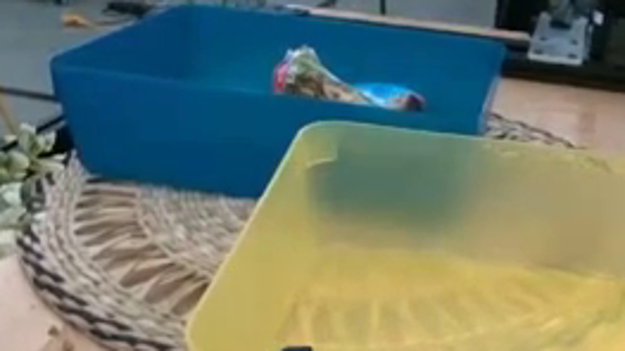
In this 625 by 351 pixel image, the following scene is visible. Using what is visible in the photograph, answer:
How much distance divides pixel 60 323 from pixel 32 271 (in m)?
0.046

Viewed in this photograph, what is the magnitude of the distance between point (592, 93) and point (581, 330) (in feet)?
1.280

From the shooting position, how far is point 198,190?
481mm

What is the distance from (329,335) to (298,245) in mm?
51

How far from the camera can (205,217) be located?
0.452m

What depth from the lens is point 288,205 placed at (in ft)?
1.185

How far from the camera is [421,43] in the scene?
57.3cm

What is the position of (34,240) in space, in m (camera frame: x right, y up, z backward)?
(-0.146, -0.036, -0.429)

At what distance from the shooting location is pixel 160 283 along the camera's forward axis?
15.42 inches

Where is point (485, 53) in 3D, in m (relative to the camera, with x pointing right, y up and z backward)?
(0.127, 0.089, -0.557)

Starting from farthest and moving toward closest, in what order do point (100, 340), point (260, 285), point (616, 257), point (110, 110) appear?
point (110, 110), point (616, 257), point (100, 340), point (260, 285)

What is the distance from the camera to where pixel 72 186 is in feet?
1.600

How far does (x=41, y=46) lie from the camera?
386.6cm

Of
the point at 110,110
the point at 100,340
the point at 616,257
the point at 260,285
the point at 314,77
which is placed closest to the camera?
the point at 260,285

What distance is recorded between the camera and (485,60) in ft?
1.830

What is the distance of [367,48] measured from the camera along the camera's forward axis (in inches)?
23.15

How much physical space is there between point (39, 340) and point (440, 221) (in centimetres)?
20.3

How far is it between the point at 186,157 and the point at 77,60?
95 mm

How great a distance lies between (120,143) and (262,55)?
0.570ft

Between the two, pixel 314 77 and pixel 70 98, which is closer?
pixel 70 98

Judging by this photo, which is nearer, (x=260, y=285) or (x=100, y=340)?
(x=260, y=285)

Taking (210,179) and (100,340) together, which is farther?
(210,179)

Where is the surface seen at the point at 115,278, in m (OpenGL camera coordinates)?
(-0.097, -0.052, -0.395)
